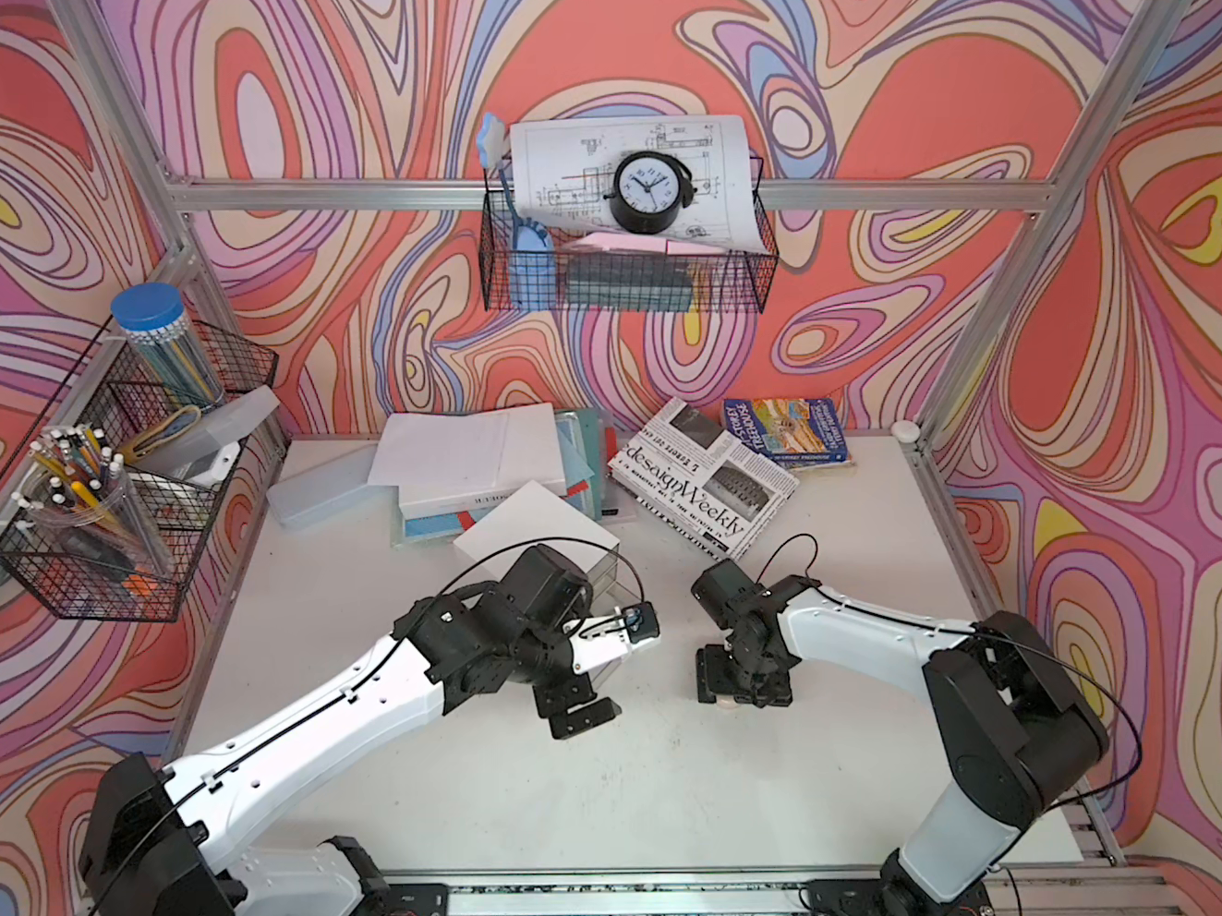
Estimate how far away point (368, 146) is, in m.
0.890
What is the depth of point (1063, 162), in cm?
88.4
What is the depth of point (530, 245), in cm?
80.1
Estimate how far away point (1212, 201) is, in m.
0.704
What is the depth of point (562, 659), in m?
0.646
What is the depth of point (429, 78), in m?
0.831
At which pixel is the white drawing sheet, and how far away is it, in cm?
(562, 169), 85.3 cm
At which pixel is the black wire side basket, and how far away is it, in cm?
(106, 509), 62.2 cm
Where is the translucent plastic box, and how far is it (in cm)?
(321, 483), 114.9 cm
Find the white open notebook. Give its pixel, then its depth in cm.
(434, 461), 111.3 cm
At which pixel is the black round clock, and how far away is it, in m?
(650, 189), 0.812 m
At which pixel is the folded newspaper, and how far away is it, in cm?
(687, 468), 108.6 cm
